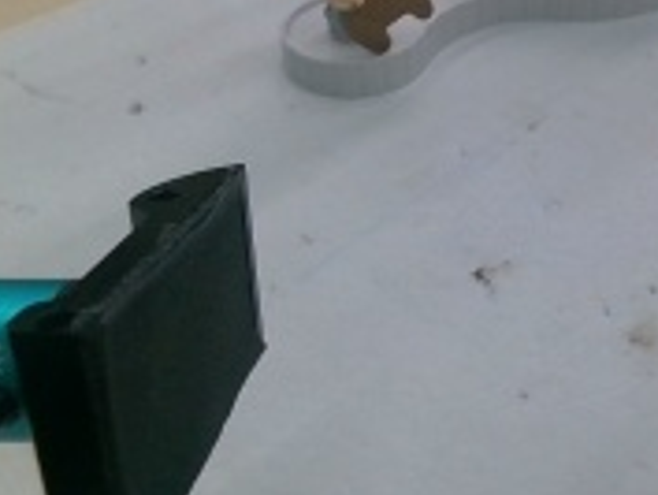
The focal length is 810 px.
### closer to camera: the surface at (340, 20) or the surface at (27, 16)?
surface at (340, 20)

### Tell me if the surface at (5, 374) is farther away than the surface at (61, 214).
No.

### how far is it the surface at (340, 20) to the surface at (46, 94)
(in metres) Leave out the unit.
0.120

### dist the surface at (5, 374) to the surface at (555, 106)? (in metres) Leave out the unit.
0.252

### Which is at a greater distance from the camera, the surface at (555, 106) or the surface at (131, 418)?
surface at (555, 106)

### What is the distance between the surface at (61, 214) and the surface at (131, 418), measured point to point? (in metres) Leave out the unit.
0.220

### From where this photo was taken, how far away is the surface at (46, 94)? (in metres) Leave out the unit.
0.338

